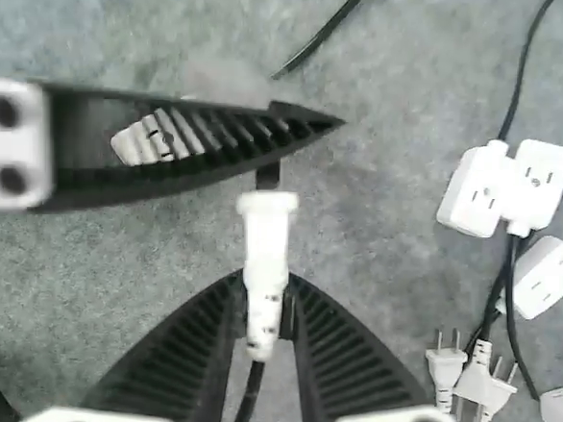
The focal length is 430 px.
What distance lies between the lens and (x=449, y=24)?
254 mm

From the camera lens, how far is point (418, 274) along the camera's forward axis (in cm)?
26.7

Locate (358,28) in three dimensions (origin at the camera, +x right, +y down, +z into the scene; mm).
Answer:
(44, -104, 247)

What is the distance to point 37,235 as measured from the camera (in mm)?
233

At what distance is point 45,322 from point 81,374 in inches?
1.36

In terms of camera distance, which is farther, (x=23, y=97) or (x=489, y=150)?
(x=489, y=150)

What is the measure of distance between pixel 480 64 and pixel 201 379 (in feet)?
0.83

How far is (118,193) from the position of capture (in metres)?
0.08

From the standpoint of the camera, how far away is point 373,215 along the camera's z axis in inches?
10.18

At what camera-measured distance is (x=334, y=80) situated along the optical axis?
248 millimetres

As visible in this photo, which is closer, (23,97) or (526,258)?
(23,97)

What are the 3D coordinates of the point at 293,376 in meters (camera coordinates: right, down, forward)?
(0.007, 0.100, 0.261)

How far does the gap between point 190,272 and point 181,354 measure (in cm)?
15.8

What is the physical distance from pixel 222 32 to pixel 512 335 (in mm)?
249

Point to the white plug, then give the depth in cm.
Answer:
[266, 235], 10.1 cm

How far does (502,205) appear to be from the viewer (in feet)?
0.82

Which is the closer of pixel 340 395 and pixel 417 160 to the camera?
pixel 340 395

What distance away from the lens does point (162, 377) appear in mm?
85
